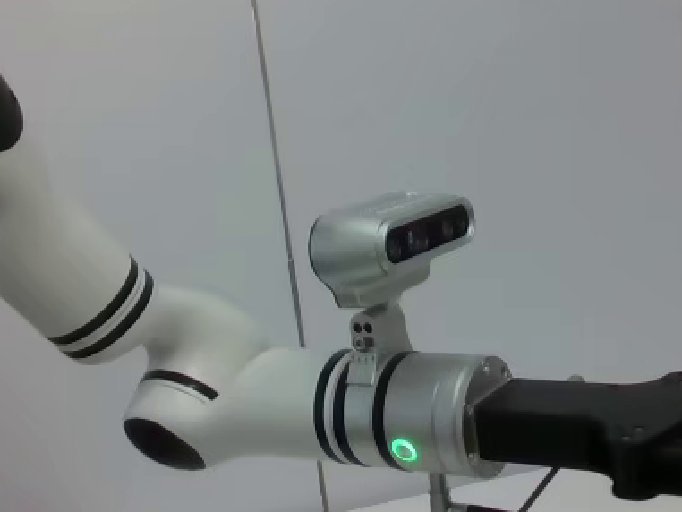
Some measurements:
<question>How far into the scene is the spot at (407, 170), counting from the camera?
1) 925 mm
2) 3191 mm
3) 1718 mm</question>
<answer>1) 925 mm</answer>
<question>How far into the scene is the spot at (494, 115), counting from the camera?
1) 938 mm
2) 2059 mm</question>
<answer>1) 938 mm</answer>
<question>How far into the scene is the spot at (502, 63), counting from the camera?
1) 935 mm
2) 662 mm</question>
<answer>1) 935 mm</answer>
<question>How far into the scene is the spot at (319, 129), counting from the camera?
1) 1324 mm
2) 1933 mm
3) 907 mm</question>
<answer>3) 907 mm</answer>
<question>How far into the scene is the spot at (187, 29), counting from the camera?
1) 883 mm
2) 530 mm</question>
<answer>1) 883 mm</answer>
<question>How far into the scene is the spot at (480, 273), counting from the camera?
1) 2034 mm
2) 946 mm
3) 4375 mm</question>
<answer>2) 946 mm</answer>
